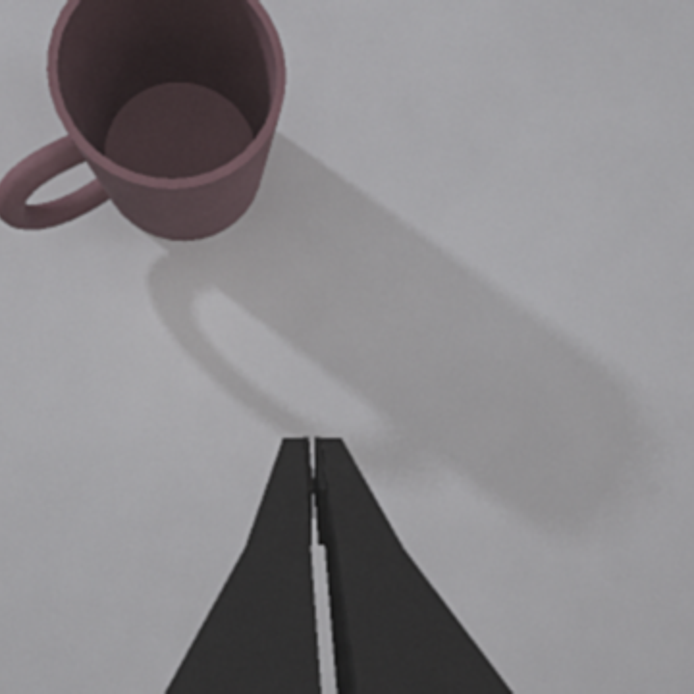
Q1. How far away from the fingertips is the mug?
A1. 20.2 cm.

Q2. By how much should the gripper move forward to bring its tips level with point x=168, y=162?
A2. 17.1 cm.

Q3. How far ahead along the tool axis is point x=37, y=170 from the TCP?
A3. 8.9 cm.

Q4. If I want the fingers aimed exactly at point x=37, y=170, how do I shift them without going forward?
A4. 8.5 cm to the left and 5.5 cm up.

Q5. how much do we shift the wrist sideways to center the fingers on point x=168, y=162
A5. 5.7 cm to the left.

